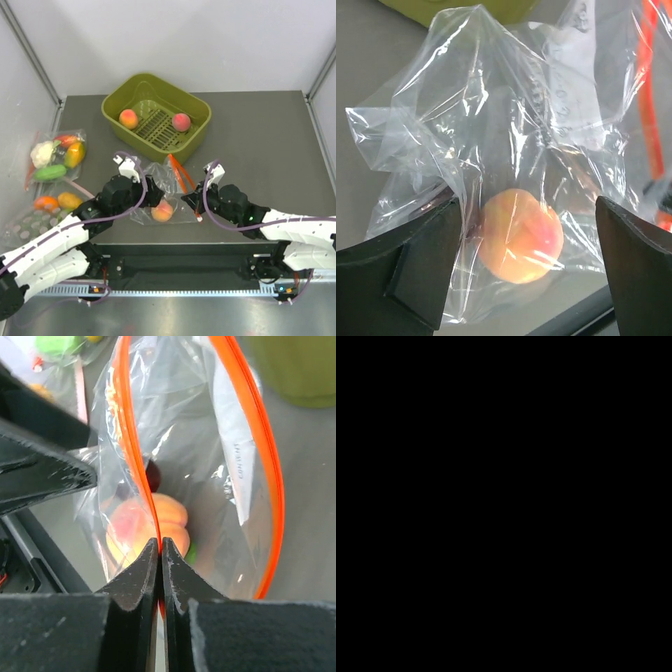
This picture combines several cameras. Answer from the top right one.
Distance from the jaw tips to the bagged peach at (520, 234) along the approach axis?
0.6 in
